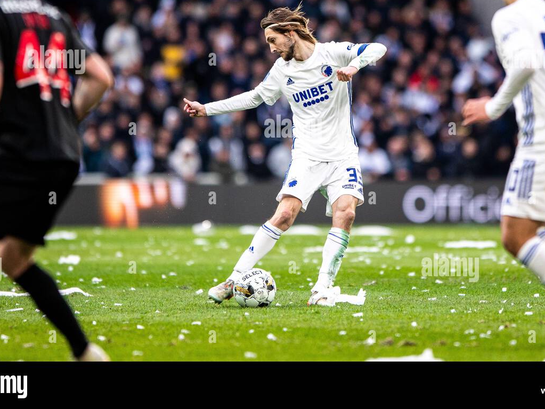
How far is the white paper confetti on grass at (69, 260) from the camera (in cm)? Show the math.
Opposite edges: (58, 259), (80, 261)
Actual size ~ 30.9 cm
Size in the image = sqrt((80 - 58)**2 + (261 - 259)**2) = 22 px
Focal length ~ 930 px
Distance from the camera = focal length * actual size / size in the image = 930 * 30.9 / 22 = 1306.2 cm
